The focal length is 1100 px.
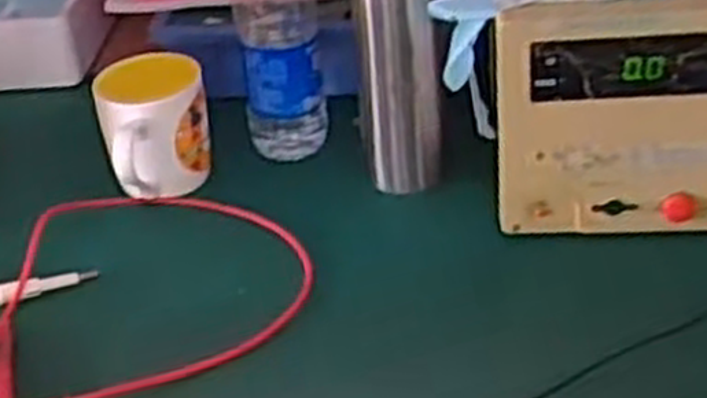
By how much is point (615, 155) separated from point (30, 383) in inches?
15.72

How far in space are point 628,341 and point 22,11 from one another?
24.22 inches

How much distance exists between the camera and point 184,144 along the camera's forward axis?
2.690ft

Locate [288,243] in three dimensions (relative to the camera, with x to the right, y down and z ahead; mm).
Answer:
(-46, 31, 775)

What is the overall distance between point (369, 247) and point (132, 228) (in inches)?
7.16

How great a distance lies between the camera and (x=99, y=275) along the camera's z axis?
766mm

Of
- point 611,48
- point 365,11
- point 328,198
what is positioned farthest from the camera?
point 328,198

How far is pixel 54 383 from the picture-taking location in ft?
2.221

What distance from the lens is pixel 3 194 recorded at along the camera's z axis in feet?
2.815

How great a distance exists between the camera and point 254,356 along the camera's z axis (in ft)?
2.277

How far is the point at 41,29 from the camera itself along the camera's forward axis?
950 millimetres

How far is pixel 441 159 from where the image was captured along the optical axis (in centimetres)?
83.2

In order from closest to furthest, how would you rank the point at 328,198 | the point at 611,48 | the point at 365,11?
the point at 611,48, the point at 365,11, the point at 328,198

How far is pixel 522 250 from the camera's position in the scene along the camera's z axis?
32.36 inches

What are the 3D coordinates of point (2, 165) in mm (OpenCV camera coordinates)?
(-296, -28, 898)

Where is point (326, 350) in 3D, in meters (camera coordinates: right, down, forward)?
(-0.018, 0.095, 0.702)

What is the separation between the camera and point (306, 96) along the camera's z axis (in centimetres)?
84.1

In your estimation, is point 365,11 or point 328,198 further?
point 328,198

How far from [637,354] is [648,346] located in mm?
10

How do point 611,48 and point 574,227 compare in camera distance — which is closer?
point 611,48

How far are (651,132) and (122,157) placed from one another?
360 millimetres
